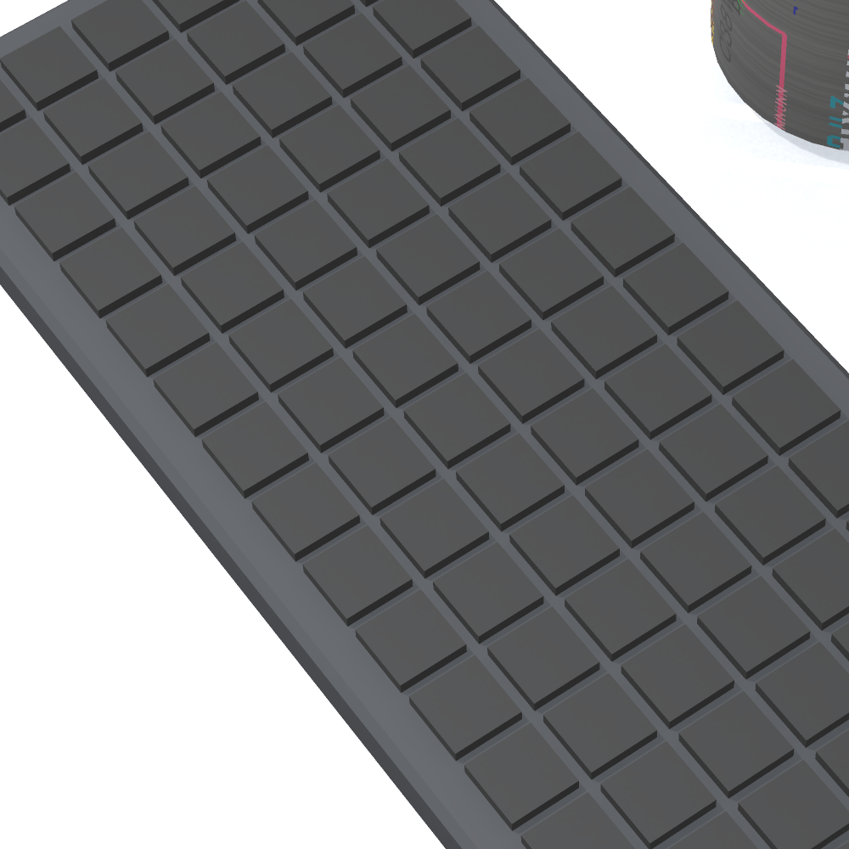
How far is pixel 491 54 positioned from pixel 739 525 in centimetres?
13.5

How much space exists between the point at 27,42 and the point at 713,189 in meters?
0.159

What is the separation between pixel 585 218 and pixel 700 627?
10.3cm

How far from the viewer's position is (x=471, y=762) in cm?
68.5

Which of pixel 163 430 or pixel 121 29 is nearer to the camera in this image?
pixel 163 430

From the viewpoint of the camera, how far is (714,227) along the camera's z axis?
0.777 m

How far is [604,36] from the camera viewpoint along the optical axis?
80.9 centimetres

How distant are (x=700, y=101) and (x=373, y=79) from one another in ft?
0.246

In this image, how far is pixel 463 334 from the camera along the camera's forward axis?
74.3cm

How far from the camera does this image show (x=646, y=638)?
70.2cm

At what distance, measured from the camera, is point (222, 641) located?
28.46 inches

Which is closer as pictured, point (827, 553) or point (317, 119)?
point (827, 553)

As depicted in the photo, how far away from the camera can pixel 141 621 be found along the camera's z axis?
726mm

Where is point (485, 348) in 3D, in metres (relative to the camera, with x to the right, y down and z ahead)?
(0.013, -0.016, 0.741)

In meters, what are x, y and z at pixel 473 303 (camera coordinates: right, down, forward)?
(0.010, -0.026, 0.747)

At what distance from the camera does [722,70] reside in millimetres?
793

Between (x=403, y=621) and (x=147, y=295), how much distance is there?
101 mm

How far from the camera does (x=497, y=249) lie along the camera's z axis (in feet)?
2.476

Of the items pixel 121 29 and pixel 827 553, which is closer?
pixel 827 553

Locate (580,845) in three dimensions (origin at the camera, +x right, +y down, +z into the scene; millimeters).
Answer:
(30, 81, 674)

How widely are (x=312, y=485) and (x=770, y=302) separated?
0.351 feet
